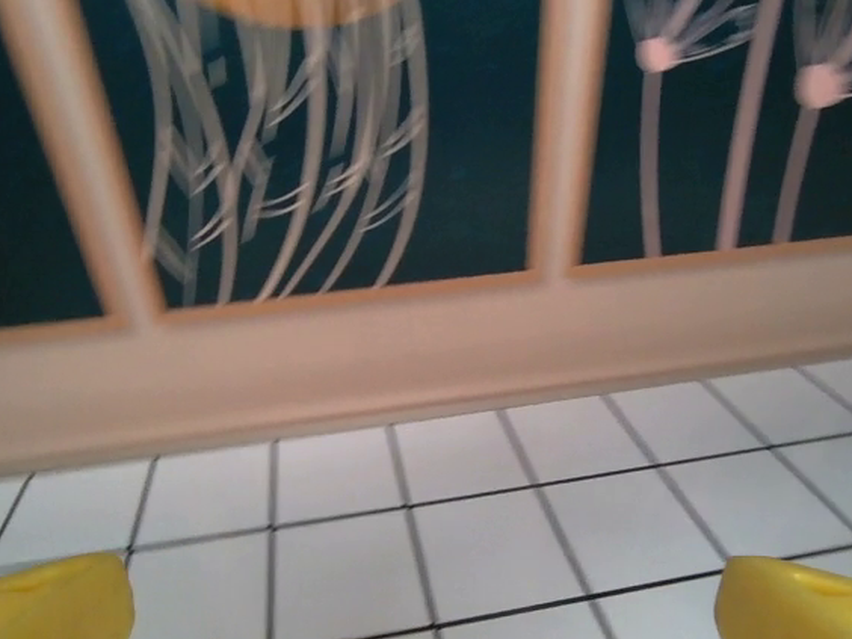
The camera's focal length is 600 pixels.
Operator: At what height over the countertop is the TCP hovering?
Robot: Around 25.2 cm
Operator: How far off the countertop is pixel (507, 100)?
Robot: Around 25.0 cm
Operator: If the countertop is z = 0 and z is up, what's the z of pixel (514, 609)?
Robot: Around 0.0 cm
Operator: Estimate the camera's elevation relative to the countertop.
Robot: Around 33.2 cm
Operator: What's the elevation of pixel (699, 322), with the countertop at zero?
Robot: Around 3.6 cm
